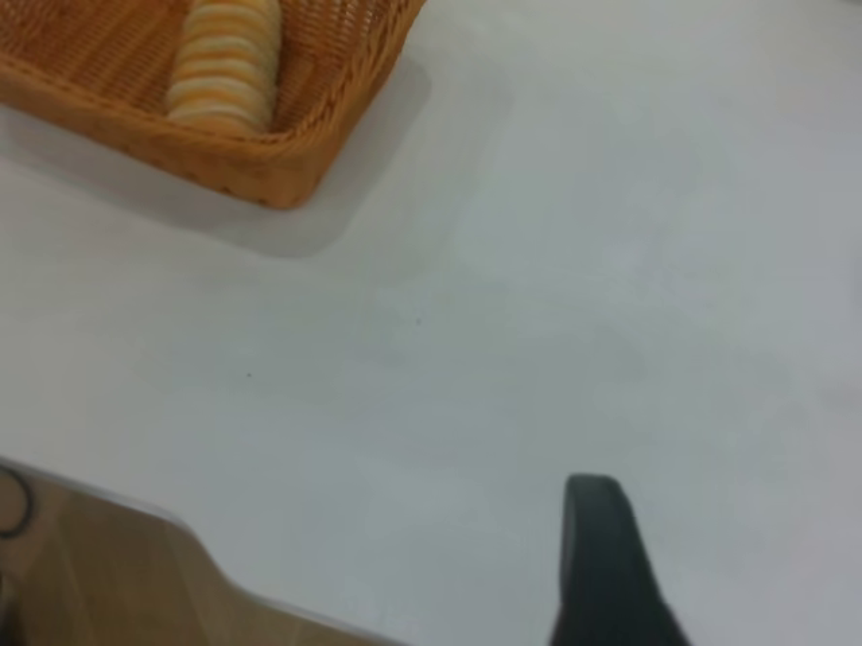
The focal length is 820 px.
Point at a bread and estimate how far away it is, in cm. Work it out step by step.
Pixel: (228, 61)
Opposite edges: (176, 60), (278, 70)
Size in the image = sqrt((278 - 176)^2 + (70 - 60)^2) = 102 px
Real size ≈ 6.5 cm
Depth = focal length * real size / size in the image = 820 * 6.5 / 102 = 52.3 cm
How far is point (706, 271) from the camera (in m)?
0.519
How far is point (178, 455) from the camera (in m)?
0.429
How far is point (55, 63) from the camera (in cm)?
54.2
